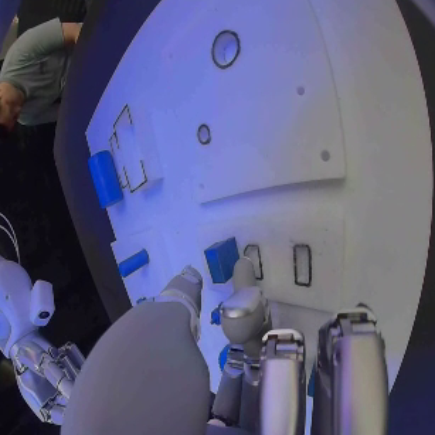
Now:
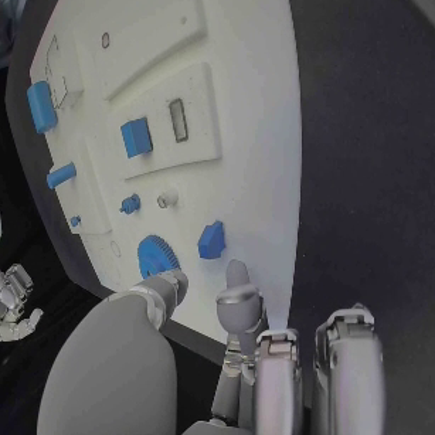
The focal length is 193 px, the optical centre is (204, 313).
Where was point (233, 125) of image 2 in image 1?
[357, 283]
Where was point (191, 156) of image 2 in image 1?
[310, 303]
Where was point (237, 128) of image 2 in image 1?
[361, 287]
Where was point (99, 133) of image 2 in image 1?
[185, 233]
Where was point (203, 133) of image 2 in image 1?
[328, 287]
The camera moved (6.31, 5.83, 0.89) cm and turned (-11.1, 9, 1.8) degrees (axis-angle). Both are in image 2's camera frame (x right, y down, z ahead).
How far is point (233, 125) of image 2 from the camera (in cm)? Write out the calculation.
In image 1: (357, 283)
Lens distortion: too large to triangulate
Depth ≈ 10.1 cm
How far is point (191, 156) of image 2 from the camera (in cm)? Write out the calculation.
In image 1: (310, 303)
Lens distortion: too large to triangulate
Depth ≈ 12.2 cm
